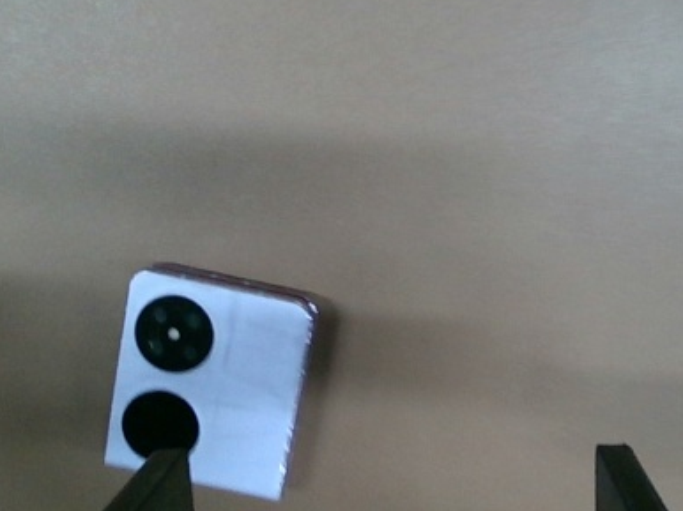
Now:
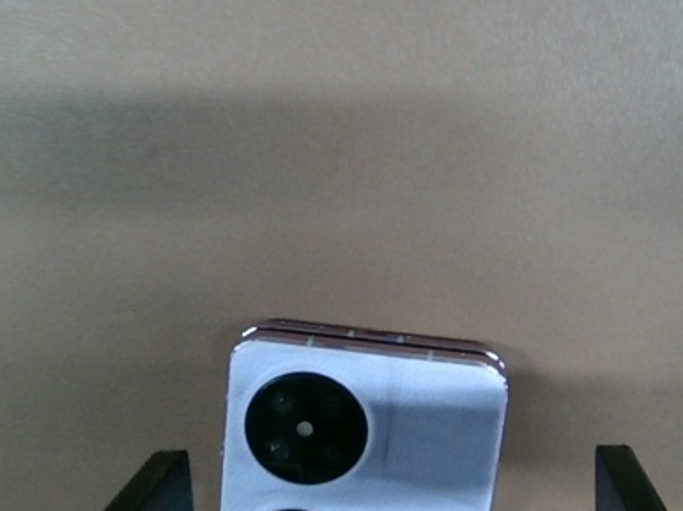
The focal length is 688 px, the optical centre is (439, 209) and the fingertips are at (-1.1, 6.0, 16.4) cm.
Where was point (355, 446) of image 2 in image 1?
[205, 349]
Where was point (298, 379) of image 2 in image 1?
[172, 300]
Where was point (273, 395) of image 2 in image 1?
[155, 309]
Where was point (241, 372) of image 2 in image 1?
[136, 292]
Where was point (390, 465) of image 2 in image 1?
[228, 365]
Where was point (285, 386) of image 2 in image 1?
[163, 304]
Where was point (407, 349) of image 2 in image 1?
[249, 288]
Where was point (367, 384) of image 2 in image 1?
[216, 308]
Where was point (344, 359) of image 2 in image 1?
[203, 290]
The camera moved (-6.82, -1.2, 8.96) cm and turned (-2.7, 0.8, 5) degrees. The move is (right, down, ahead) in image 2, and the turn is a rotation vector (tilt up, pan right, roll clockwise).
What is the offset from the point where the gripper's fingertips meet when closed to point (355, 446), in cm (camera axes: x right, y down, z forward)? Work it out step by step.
In image 1: (205, 349)
Lens distortion: small
Corrected for the turn = (205, 349) rotated by (2.7, -0.8, -5) degrees = (208, 336)
Disparity in x = 208 - 355 = -147 px
Pixels from centre = 208 - 439 = -231 px
Depth = (focal length * move right - pixels from centre * move ahead) / disparity = (688 * (-6.82) - (-231) * 8.96) / (-147) = (-4692.16 - (-2069.76)) / (-147) = -2622.4 / (-147) = 17.8 cm
Right of the camera = (x - centre x) * depth / focal length = (355 - 439) * 17.8 / 688 = -2.2 cm
Down from the camera = (y - centre y) * depth / focal length = (446 - 209) * 17.8 / 688 = 6.1 cm
From the fingertips = (right, down, depth) - fingertips = (-2.2, 6.1, 17.8) - (-1.1, 6.0, 16.4) = (-1.1, 0.1, 1.4) cm
If I closed now, would that point be between the fingertips? maybe
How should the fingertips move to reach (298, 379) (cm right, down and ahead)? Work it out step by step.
In image 1: (172, 300)
Lens distortion: small
Corrected for the turn = (172, 300) rotated by (2.7, -0.8, -5) degrees = (170, 291)
Disparity in x = 170 - 298 = -128 px
Pixels from centre = 170 - 439 = -269 px
Depth = (focal length * move right - pixels from centre * move ahead) / disparity = (688 * (-6.82) - (-269) * 8.96) / (-128) = (-4692.16 - (-2410.24)) / (-128) = -2281.92 / (-128) = 17.8 cm
Right of the camera = (x - centre x) * depth / focal length = (298 - 439) * 17.8 / 688 = -3.6 cm
Down from the camera = (y - centre y) * depth / focal length = (379 - 209) * 17.8 / 688 = 4.4 cm
From the fingertips = (right, down, depth) - fingertips = (-3.6, 4.4, 17.8) - (-1.1, 6.0, 16.4) = (-2.5, -1.6, 1.4) cm
If I closed now, would that point be between the fingertips? no
